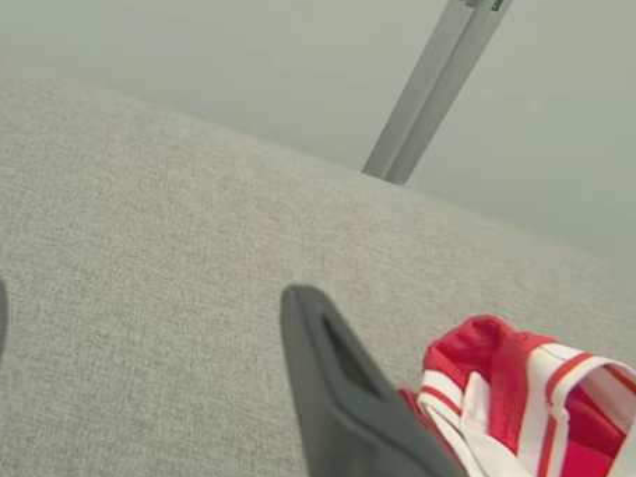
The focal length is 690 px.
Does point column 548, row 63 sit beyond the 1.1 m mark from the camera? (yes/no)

No.

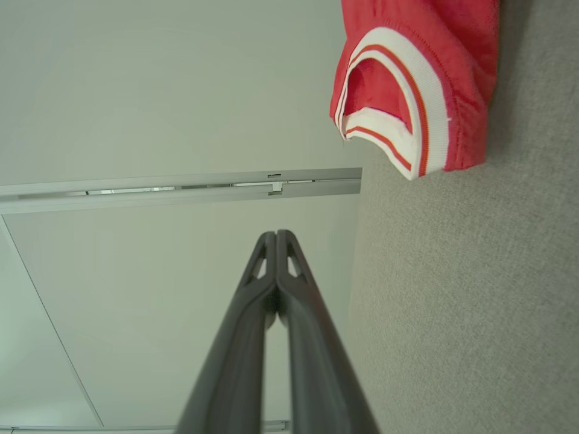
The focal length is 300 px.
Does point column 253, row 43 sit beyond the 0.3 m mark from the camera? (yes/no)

Yes.

